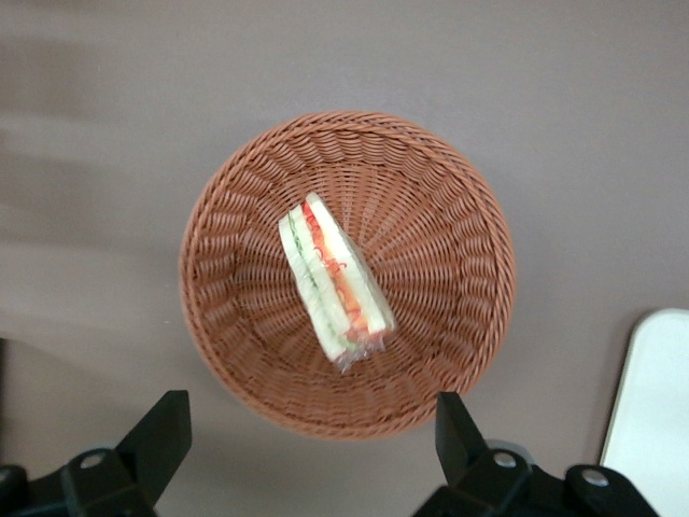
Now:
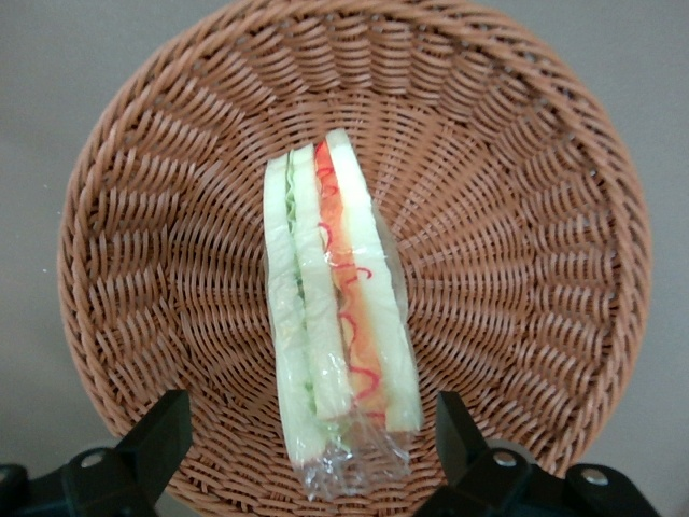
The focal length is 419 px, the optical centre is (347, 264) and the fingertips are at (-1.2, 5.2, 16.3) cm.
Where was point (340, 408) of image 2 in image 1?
[345, 328]
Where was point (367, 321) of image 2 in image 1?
[348, 287]
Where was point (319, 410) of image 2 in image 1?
[336, 333]
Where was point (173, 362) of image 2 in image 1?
[258, 353]
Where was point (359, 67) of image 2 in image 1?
[313, 154]
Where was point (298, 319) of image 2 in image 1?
[316, 296]
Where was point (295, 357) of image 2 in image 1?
[319, 313]
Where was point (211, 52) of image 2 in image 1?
[234, 176]
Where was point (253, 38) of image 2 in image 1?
[253, 161]
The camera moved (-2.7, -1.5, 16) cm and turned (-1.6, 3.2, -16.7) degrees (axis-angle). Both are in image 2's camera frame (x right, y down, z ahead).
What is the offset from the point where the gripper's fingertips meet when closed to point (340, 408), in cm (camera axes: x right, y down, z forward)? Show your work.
In image 1: (345, 328)
Lens distortion: small
With the camera's turn undone = (345, 328) rotated by (1.6, -3.2, 16.7) degrees = (305, 310)
Disparity in y = 310 - 408 = -98 px
Pixels from centre = 310 - 264 = 46 px
Depth = (focal length * move down - pixels from centre * move ahead) / disparity = (419 * (-1.5) - 46 * 16) / (-98) = (-628.5 - 736) / (-98) = -1364.5 / (-98) = 13.9 cm
Right of the camera = (x - centre x) * depth / focal length = (340 - 347) * 13.9 / 419 = -0.2 cm
Down from the camera = (y - centre y) * depth / focal length = (408 - 264) * 13.9 / 419 = 4.8 cm
Offset = (right, down, depth) - fingertips = (-0.2, 4.8, 13.9) - (-1.2, 5.2, 16.3) = (1.0, -0.4, -2.4) cm
Between the fingers? yes
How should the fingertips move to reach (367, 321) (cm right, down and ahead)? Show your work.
In image 1: (348, 287)
Lens distortion: small
With the camera's turn undone = (348, 287) rotated by (1.6, -3.2, 16.7) degrees = (320, 271)
Disparity in y = 271 - 321 = -50 px
Pixels from centre = 271 - 264 = 7 px
Depth = (focal length * move down - pixels from centre * move ahead) / disparity = (419 * (-1.5) - 7 * 16) / (-50) = (-628.5 - 112) / (-50) = -740.5 / (-50) = 14.8 cm
Right of the camera = (x - centre x) * depth / focal length = (367 - 347) * 14.8 / 419 = 0.7 cm
Down from the camera = (y - centre y) * depth / focal length = (321 - 264) * 14.8 / 419 = 2.0 cm
Offset = (right, down, depth) - fingertips = (0.7, 2.0, 14.8) - (-1.2, 5.2, 16.3) = (1.9, -3.2, -1.5) cm
Between the fingers? no
